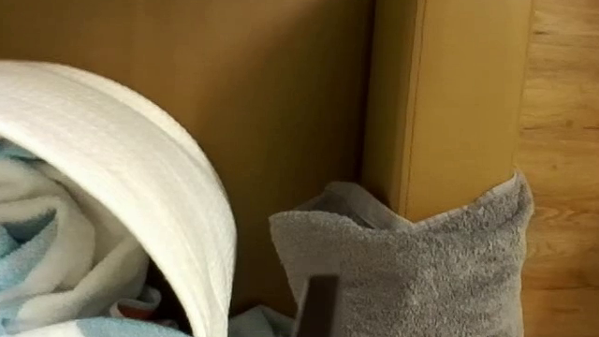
Operator: If I'm looking through this camera, how far away is the point at (x=320, y=68) in inches?
Robot: 30.5 inches.
Operator: Along the viewing direction, how far away is the point at (x=36, y=240) in inches?
Robot: 21.0 inches.
Operator: The point at (x=264, y=305): how much farther than the point at (x=328, y=226) in inches?
Robot: 8.9 inches.
Operator: Estimate the true distance between the point at (x=231, y=218) and the point at (x=215, y=216). I need it in inches.
Robot: 3.8 inches.
Operator: hey which is further back, the point at (x=215, y=216) or the point at (x=566, y=155)
Robot: The point at (x=566, y=155).
Operator: what's the real distance the point at (x=320, y=68) to the point at (x=264, y=305)
I need it in inches.
Robot: 11.4 inches.
Operator: How distant is the point at (x=36, y=240) from the point at (x=566, y=155) in inches?
Robot: 41.2 inches.
Operator: is the point at (x=231, y=218) further away than 70 inches from cam
Answer yes or no.
Robot: No.
